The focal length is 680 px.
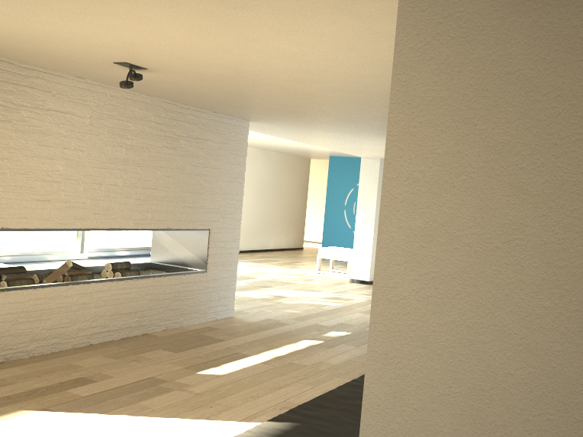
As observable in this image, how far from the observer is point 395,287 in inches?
84.3

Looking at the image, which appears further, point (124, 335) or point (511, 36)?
point (124, 335)

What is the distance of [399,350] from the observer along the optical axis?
2131 millimetres

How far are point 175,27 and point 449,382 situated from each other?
1.97 metres

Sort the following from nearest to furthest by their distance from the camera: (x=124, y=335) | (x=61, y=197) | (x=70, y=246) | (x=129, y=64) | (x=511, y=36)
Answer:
1. (x=511, y=36)
2. (x=129, y=64)
3. (x=61, y=197)
4. (x=124, y=335)
5. (x=70, y=246)

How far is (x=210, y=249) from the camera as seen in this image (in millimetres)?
6347

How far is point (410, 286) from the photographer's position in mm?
2117

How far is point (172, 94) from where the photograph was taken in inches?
208

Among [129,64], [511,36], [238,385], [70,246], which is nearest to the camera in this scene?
[511,36]

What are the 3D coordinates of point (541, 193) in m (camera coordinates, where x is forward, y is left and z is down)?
(1.93, -0.72, -0.07)

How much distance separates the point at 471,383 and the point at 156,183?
159 inches

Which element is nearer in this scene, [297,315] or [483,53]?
[483,53]

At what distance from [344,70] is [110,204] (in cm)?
235

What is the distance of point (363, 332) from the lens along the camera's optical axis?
652cm

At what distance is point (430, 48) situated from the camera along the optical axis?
6.88 feet

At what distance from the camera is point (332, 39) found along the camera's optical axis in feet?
9.83

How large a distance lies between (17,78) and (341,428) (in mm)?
2959

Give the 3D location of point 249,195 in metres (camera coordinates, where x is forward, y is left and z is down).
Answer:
(14.09, 0.86, -0.47)

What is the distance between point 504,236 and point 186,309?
4.49 metres

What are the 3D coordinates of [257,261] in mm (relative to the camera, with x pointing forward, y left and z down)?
(12482, 623, 802)

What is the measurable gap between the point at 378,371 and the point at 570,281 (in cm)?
66

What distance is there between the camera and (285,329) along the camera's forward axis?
20.8 ft

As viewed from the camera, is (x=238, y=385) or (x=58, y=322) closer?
(x=238, y=385)
